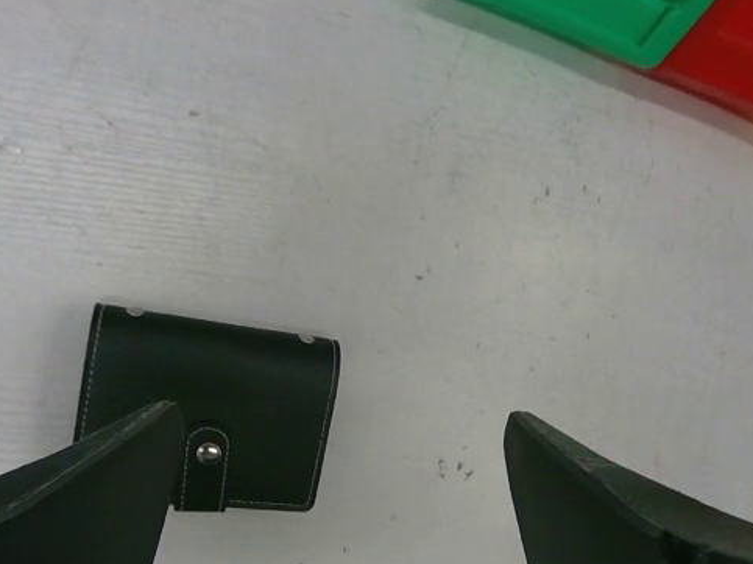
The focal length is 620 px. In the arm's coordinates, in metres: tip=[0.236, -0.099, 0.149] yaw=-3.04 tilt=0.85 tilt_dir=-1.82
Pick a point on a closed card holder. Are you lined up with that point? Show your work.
Closed card holder: pixel (212, 410)
Going straight down, the gripper lands at: (254, 367)
Offset right in the image ≈ -0.017 m
Offset up in the image ≈ -0.017 m
Image right, in the arm's axes = (cos(yaw), sin(yaw)) = (cos(-3.04), sin(-3.04)) = (-0.995, -0.101)
Image up, in the arm's axes = (-sin(yaw), cos(yaw)) = (0.101, -0.995)
Move = offset right · image right + offset up · image up = -0.017 · (-0.995, -0.101) + (-0.017) · (0.101, -0.995) = (0.015, 0.019) m
Goal = tip + move = (0.236, -0.099) + (0.015, 0.019) = (0.251, -0.080) m
Length of the move = √(0.015² + 0.019²) = 0.024 m
Lined up (within 0.02 m)? 0.024 ≥ 0.02, so no
